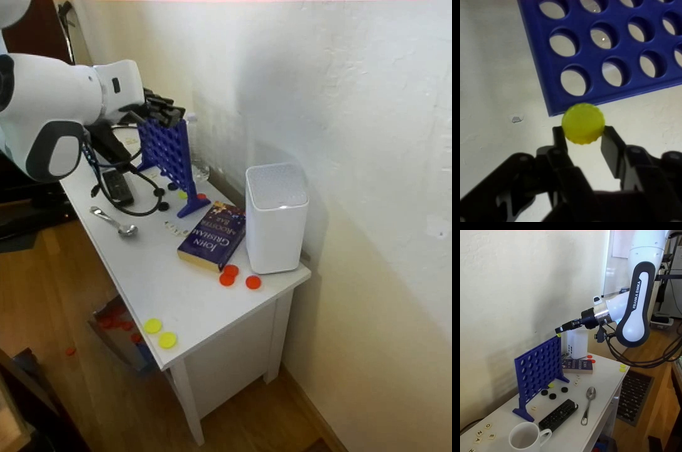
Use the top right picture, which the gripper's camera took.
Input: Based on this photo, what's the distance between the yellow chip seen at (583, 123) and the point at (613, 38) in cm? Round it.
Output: 8 cm.
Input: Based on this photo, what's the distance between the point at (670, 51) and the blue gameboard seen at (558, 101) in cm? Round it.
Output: 11 cm.
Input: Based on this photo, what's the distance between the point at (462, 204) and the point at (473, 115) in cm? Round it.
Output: 22 cm.
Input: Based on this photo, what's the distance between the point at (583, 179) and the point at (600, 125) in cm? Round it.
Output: 8 cm.
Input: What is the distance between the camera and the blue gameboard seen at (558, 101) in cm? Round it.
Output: 16 cm.
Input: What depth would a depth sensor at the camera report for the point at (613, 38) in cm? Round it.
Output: 19 cm.
